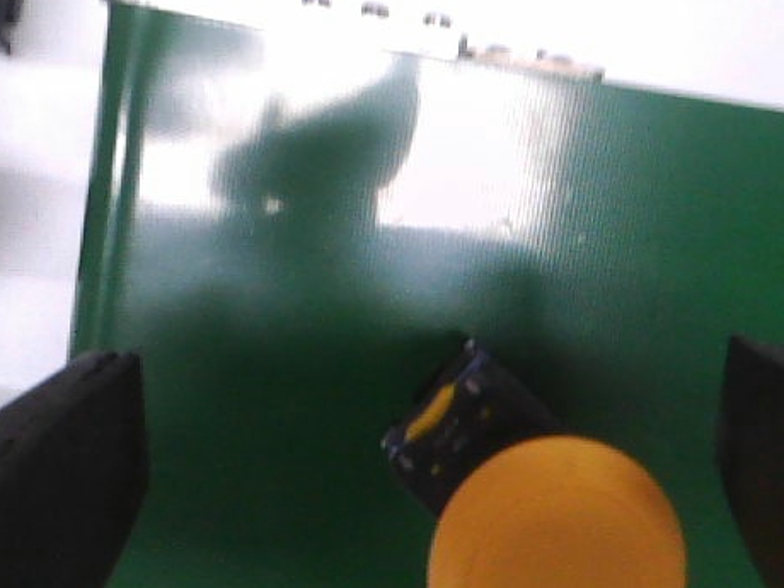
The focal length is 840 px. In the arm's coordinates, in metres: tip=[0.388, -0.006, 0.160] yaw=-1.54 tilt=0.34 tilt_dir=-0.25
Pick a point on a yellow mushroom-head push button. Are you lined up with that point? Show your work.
Yellow mushroom-head push button: at (551, 546)
Where the gripper would land: (388, 347)
Offset right in the image ≈ 0.015 m
Offset up in the image ≈ -0.008 m
Image right, in the arm's axes = (cos(yaw), sin(yaw)) = (cos(-1.54), sin(-1.54)) = (0.031, -1.000)
Image up, in the arm's axes = (-sin(yaw), cos(yaw)) = (1.000, 0.031)
Move = offset right * image right + offset up * image up = 0.015 * (0.031, -1.000) + (-0.008) * (1.000, 0.031) = (-0.008, -0.015) m
New position = tip + move = (0.388, -0.006) + (-0.008, -0.015) = (0.380, -0.021) m
Length of the move = sqrt((-0.008)^2 + (-0.015)^2) = 0.017 m
Lined up (within 0.02 m)? 0.017 < 0.02, so yes
